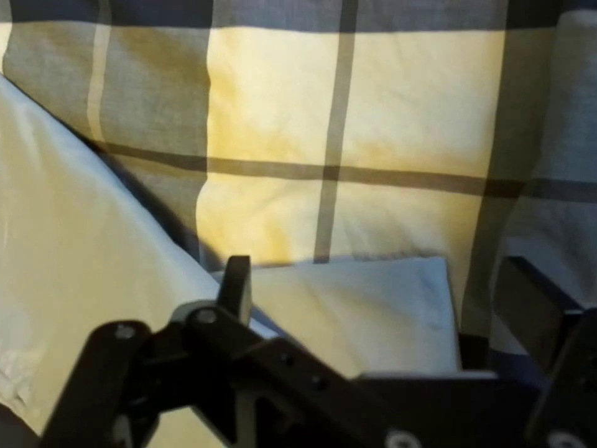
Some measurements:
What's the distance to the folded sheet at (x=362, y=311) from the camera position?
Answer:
24 cm
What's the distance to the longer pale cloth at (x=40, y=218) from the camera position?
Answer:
29 cm
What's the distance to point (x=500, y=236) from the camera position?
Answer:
23 cm
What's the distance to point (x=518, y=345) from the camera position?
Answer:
22 cm
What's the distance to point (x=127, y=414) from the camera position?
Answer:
8 cm
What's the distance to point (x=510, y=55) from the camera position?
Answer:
23 cm
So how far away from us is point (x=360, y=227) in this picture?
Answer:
25 cm
